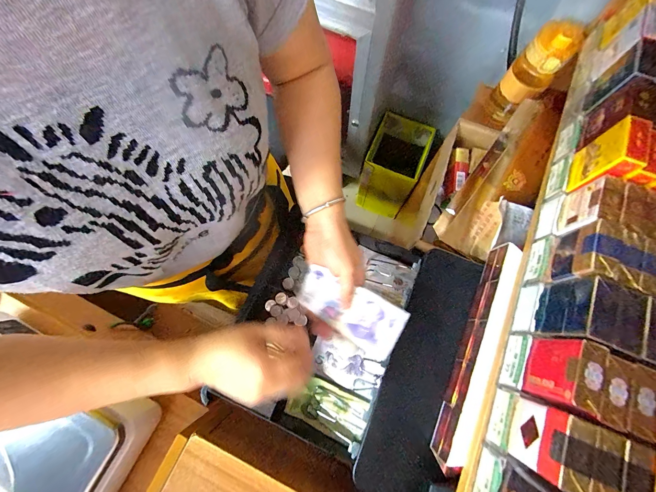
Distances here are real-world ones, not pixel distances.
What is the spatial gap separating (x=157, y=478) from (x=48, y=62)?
436mm

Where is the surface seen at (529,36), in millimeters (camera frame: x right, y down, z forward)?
(472, -491, 651)

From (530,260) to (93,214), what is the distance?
0.441m

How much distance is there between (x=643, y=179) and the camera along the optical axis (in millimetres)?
285

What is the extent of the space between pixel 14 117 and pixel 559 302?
17.44 inches

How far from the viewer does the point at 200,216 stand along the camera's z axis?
268 millimetres

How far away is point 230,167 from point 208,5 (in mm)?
108

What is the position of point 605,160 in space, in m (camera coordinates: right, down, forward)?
(0.292, -0.090, 0.292)

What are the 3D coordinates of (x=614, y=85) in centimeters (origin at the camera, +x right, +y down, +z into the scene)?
(34.6, -19.4, 33.6)

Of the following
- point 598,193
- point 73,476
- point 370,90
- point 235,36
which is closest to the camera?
point 235,36

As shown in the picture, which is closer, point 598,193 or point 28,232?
point 28,232

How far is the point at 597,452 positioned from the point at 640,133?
0.304m

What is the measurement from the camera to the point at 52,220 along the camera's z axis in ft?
0.594

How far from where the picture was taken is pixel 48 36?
14.0 centimetres

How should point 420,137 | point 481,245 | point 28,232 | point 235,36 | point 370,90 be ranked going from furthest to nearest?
point 420,137 → point 370,90 → point 481,245 → point 235,36 → point 28,232

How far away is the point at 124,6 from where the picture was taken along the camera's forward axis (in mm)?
152

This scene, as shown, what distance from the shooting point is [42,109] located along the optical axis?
0.153 metres

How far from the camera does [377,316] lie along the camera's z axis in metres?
0.341

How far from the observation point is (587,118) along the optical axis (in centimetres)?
36.0

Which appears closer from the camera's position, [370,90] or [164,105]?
[164,105]

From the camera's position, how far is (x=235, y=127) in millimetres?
231

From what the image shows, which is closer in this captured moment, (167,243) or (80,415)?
(167,243)

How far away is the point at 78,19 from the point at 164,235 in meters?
0.154
